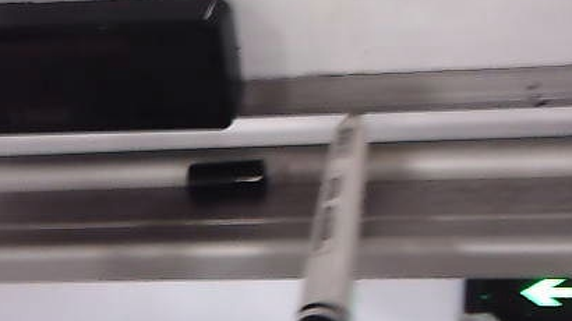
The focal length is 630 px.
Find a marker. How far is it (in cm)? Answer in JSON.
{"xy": [324, 316], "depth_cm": 16.8}
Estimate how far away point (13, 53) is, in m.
0.245
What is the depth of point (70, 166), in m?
0.283
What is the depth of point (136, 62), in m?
0.242
